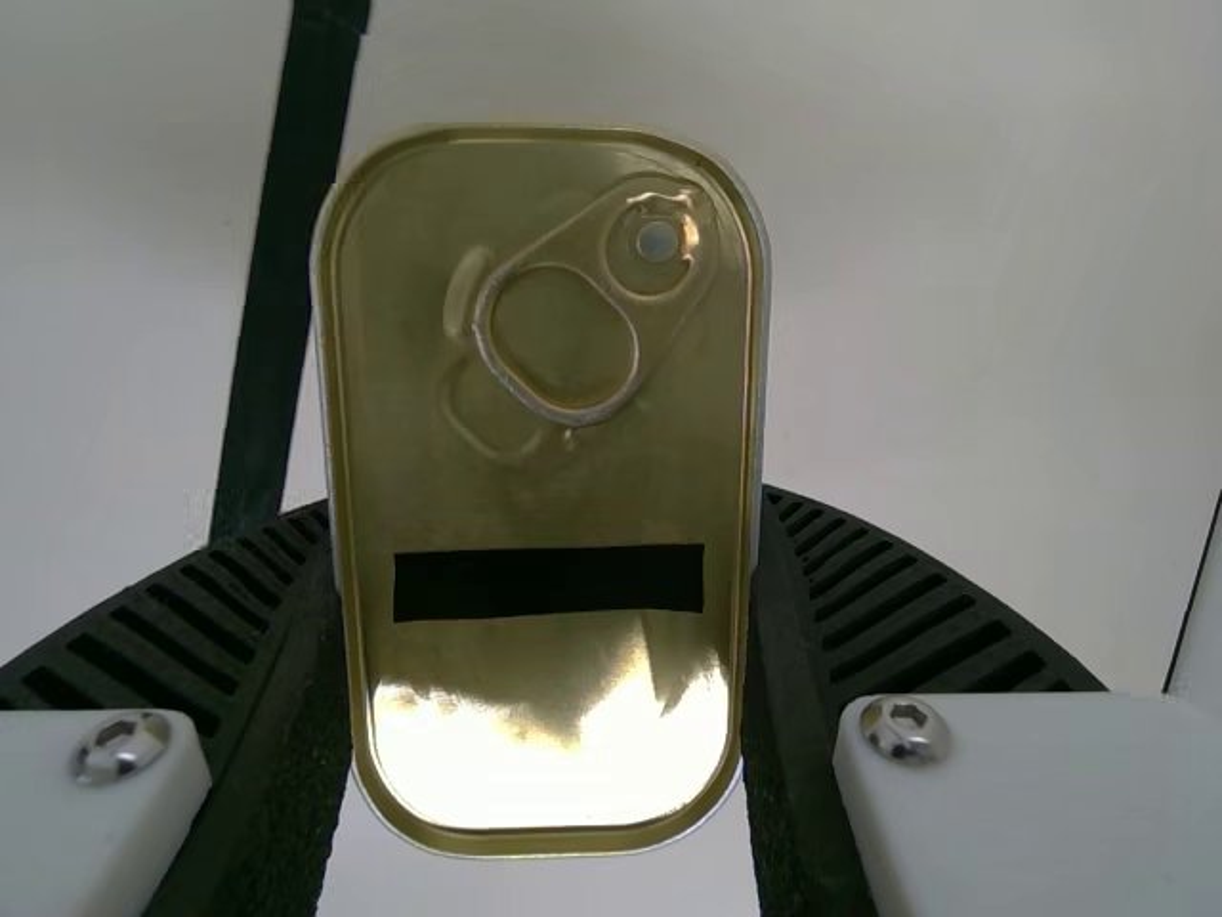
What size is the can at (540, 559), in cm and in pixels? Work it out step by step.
True size: about 9.5 cm
Opposite edges: (540, 127), (540, 854)
Size in pixels = 854 - 127 = 727 px
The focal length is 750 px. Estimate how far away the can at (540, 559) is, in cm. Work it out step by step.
Depth = focal length * true size / size in pixels = 750 * 9.5 / 727 = 9.8 cm
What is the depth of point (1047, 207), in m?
0.233
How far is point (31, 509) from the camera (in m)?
0.202
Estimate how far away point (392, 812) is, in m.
0.100
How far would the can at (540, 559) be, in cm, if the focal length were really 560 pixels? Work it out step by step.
Depth = focal length * true size / size in pixels = 560 * 9.5 / 727 = 7.3 cm
